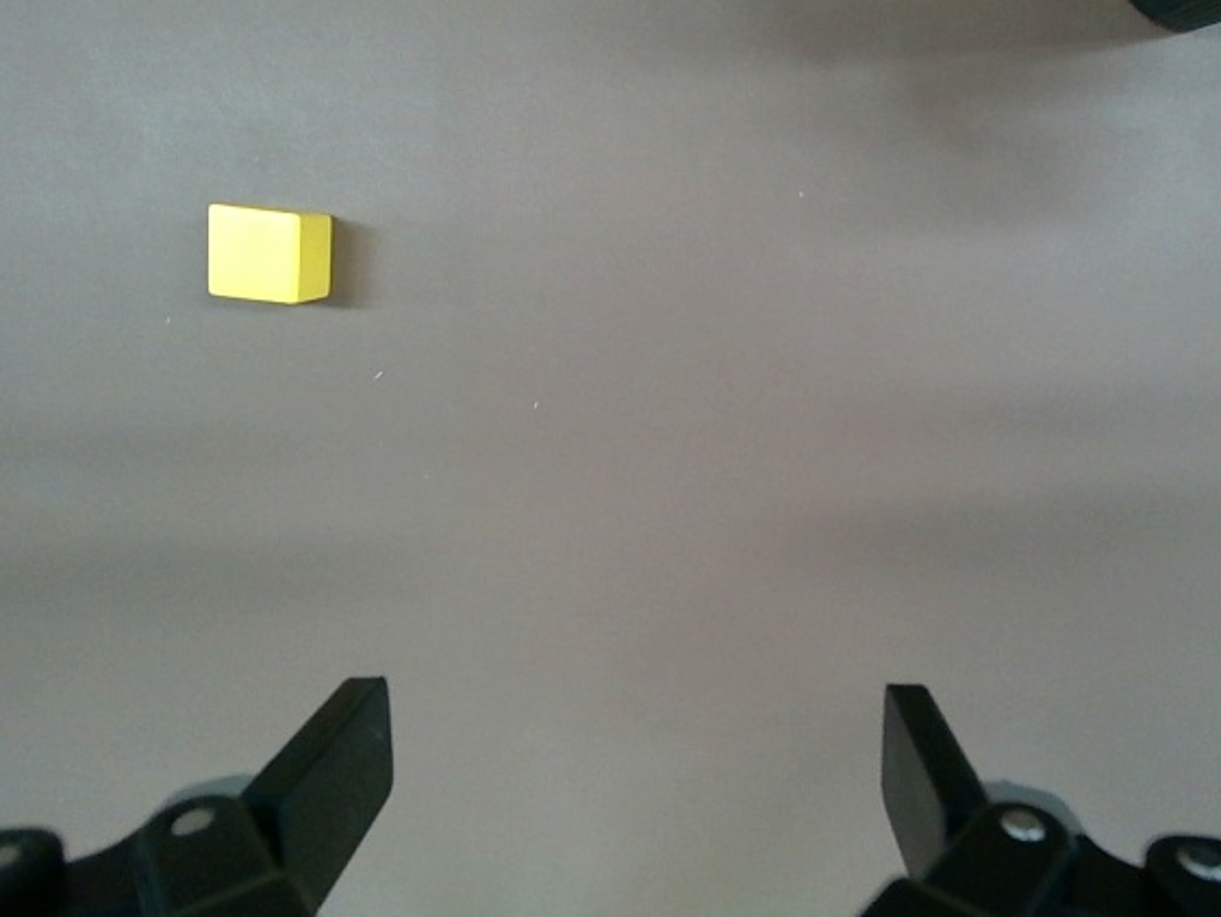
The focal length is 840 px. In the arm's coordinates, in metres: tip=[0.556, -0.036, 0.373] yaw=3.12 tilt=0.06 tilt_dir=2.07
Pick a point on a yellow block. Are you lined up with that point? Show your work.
Yellow block: pixel (268, 255)
Where the gripper would land: (660, 395)
Error right in the image ≈ -0.212 m
Error up in the image ≈ 0.090 m
Image right, in the arm's axes = (cos(yaw), sin(yaw)) = (cos(3.12), sin(3.12)) = (-1.000, 0.022)
Image up, in the arm's axes = (-sin(yaw), cos(yaw)) = (-0.022, -1.000)
Move = error right × image right + error up × image up = -0.212 × (-1.000, 0.022) + 0.090 × (-0.022, -1.000) = (0.210, -0.095) m
Target = tip + move = (0.556, -0.036) + (0.210, -0.095) = (0.766, -0.131) m
Distance to move = √(0.210² + (-0.095)²) = 0.230 m
Lined up (within 0.02 m)? 0.230 ≥ 0.02, so no
